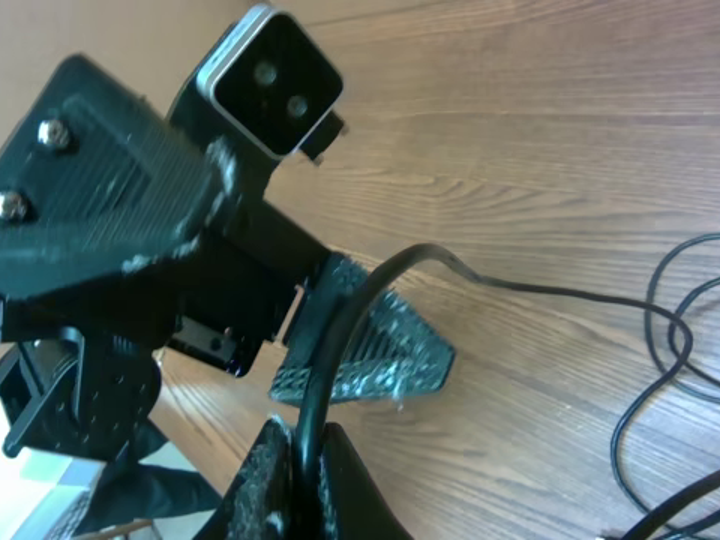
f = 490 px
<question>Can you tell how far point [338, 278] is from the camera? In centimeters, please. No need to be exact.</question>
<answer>Depth: 20 centimeters.</answer>
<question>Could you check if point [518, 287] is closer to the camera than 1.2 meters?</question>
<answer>yes</answer>
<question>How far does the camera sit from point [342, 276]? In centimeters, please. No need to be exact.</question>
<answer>Depth: 20 centimeters.</answer>
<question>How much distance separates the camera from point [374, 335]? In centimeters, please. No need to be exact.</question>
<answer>About 17 centimeters from the camera.</answer>
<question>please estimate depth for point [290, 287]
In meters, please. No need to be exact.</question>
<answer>The depth is 0.20 meters.</answer>
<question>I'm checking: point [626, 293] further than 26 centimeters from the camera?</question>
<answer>yes</answer>
